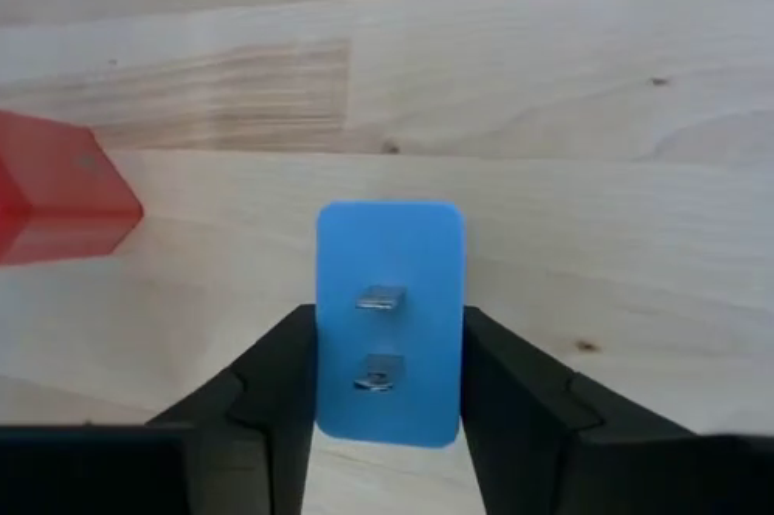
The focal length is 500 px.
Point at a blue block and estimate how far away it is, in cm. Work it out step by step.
Location: (390, 242)
Endpoints: (390, 202), (390, 442)
Size in pixels = 442 − 202 = 240 px
True size ≈ 4.5 cm
Depth = focal length × true size / size in pixels = 500 × 4.5 / 240 = 9.4 cm
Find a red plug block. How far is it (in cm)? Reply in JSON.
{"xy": [11, 186], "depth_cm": 13.5}
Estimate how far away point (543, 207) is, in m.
0.14
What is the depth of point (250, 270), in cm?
16.6
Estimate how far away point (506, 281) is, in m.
0.14
